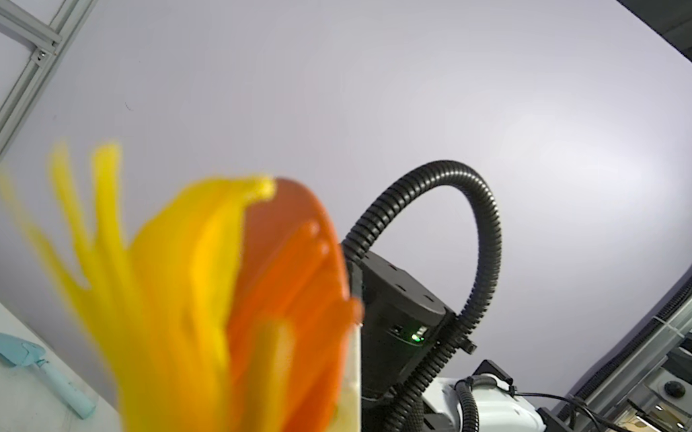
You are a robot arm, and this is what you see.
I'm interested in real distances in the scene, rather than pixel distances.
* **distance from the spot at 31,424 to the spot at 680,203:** 0.98 m
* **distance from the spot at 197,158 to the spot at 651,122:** 0.68 m
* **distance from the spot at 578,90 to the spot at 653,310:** 0.33 m
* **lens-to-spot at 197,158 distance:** 0.74 m
